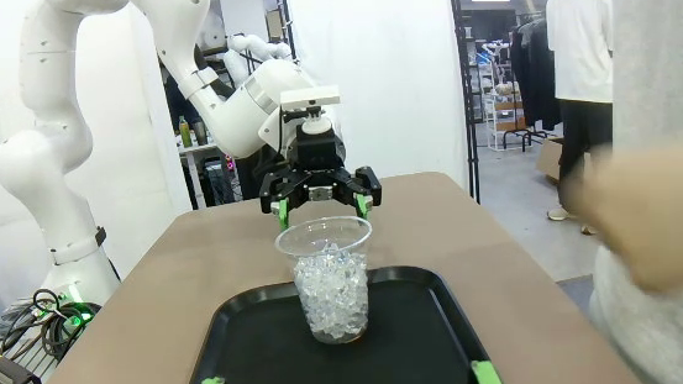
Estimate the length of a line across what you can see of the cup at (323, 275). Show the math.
Actual size ≈ 12.5 cm
Edges: (323, 219), (323, 342)
Size in the image = 342 - 219 = 123 px
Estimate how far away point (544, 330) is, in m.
0.39
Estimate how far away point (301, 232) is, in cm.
44.7
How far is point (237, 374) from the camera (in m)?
0.41
